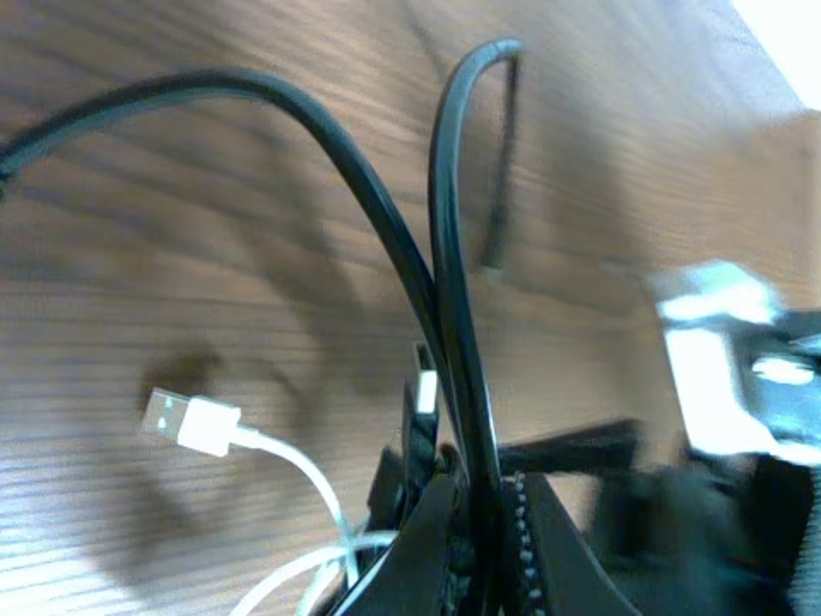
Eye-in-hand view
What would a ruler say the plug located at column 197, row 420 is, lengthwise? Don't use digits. One inch
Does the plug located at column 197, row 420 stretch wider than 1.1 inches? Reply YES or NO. NO
